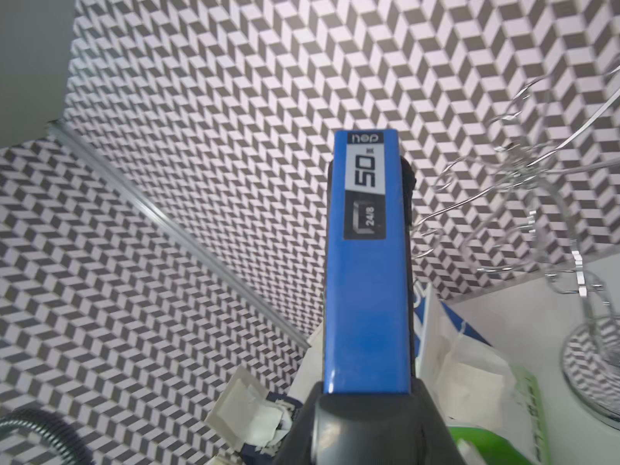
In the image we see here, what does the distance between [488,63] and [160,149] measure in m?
0.714

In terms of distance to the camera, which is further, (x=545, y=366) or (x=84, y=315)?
(x=84, y=315)

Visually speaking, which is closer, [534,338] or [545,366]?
[545,366]

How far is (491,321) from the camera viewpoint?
1.489ft

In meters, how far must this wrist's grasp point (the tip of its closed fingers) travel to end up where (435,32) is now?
0.438

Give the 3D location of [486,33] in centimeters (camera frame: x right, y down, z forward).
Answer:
(23.8, -25.1, 32.5)

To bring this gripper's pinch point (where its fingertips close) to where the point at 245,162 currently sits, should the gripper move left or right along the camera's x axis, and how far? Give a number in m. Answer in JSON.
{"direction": "left", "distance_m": 0.157}

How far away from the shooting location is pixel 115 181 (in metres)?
0.805

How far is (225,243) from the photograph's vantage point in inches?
32.79

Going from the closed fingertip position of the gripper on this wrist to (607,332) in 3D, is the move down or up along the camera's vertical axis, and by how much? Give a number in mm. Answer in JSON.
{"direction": "down", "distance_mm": 76}

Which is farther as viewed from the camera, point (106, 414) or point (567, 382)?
point (106, 414)

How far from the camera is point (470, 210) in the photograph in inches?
18.29

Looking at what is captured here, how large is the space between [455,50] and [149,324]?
86.8 centimetres

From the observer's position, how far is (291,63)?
454 millimetres

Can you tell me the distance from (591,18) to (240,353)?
1.007 metres

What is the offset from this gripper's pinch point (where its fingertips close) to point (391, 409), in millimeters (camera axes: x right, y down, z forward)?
(1, -11, -28)

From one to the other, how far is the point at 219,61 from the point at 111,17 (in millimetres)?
221

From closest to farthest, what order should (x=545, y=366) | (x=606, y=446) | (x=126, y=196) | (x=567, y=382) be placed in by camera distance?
(x=606, y=446) < (x=567, y=382) < (x=545, y=366) < (x=126, y=196)

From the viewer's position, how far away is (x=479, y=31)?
0.327 metres

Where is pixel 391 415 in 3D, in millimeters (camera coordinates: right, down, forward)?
(21, 43, 62)

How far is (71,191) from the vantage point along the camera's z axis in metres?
0.748

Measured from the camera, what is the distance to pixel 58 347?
24.80 inches

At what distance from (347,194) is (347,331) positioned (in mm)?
41

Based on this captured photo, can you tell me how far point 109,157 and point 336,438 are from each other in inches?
37.76

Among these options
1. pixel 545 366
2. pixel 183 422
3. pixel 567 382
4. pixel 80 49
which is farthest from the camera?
pixel 183 422

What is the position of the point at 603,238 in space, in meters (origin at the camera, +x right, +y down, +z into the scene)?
(0.513, 0.008, 0.381)

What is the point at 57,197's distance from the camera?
2.393 feet
